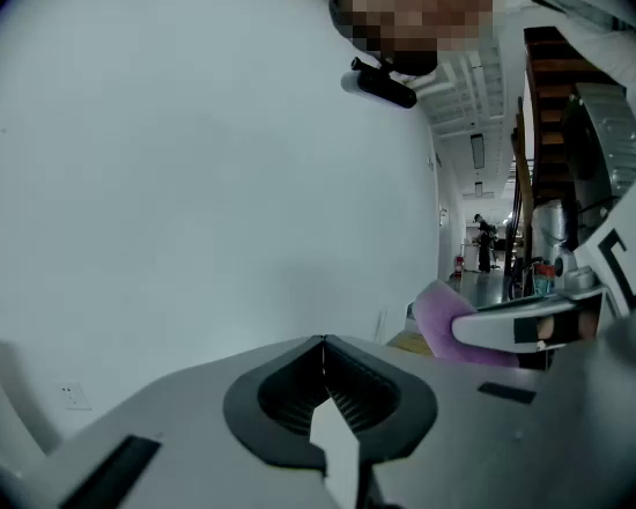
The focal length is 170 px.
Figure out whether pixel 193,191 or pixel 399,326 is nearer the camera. pixel 193,191
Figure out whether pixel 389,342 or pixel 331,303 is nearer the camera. pixel 331,303
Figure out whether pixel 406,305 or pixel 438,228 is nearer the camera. pixel 406,305
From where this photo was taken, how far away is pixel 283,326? 0.505 meters
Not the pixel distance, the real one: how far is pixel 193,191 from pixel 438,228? 2.160 meters
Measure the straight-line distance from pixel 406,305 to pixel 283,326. 0.975 meters
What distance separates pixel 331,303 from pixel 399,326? 0.748 meters
